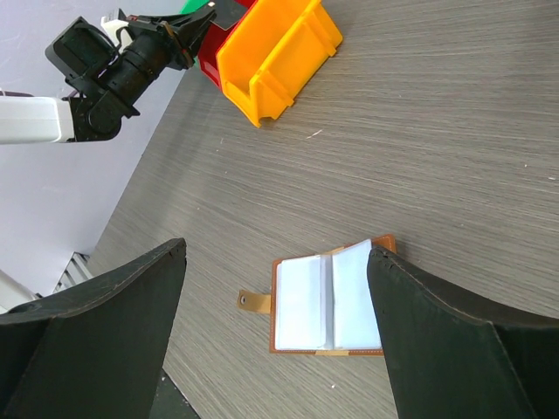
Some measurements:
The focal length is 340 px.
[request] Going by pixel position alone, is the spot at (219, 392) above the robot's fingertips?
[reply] no
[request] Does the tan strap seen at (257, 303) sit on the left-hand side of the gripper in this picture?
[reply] yes
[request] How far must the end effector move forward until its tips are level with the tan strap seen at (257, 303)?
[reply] 8.7 cm
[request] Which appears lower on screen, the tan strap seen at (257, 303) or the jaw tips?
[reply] the tan strap seen at (257, 303)
